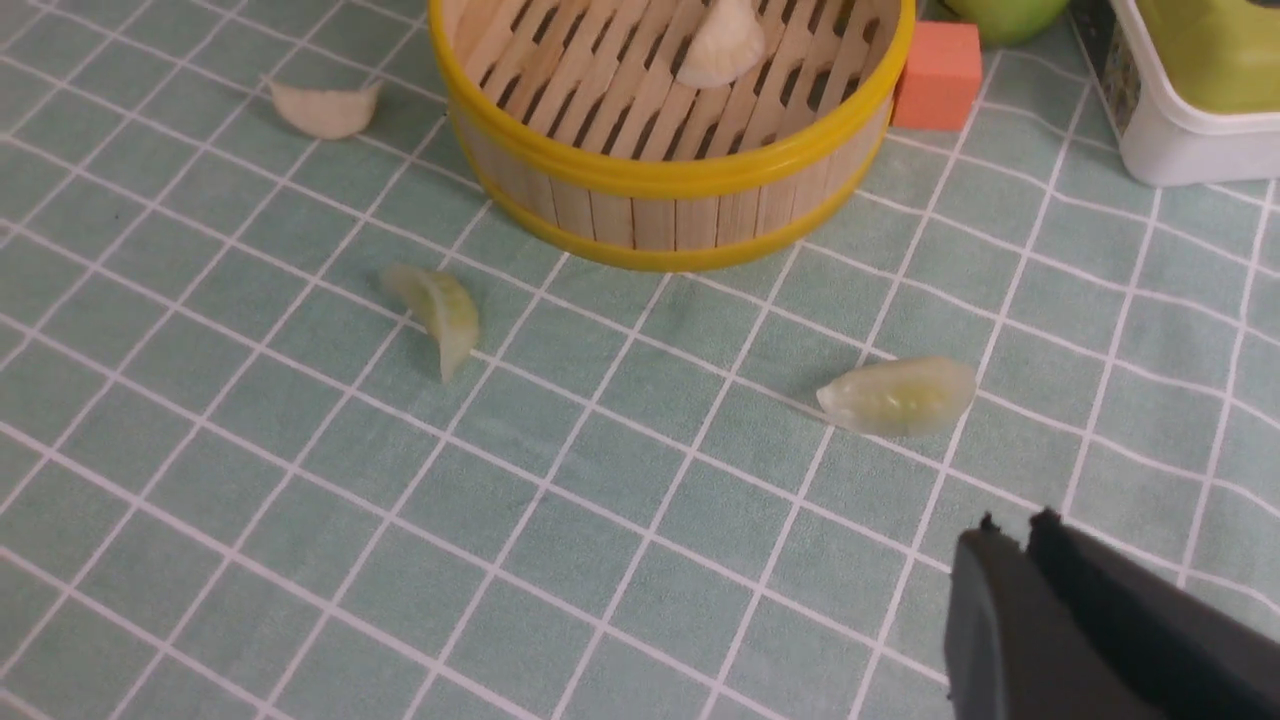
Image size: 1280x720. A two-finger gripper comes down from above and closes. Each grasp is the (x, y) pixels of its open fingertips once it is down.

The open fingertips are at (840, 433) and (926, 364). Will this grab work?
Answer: No

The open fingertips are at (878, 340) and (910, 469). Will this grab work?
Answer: Yes

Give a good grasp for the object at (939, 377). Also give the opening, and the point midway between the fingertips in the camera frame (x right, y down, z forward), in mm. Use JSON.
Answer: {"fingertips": [[883, 353], [890, 451]], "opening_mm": 46, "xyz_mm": [96, 10, 382]}

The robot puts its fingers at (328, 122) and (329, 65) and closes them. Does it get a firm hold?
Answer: No

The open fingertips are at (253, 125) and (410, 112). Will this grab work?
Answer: Yes

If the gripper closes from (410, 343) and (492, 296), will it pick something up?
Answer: Yes

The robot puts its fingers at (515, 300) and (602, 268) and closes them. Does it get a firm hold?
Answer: No

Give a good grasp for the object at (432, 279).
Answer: [[399, 337], [491, 287]]

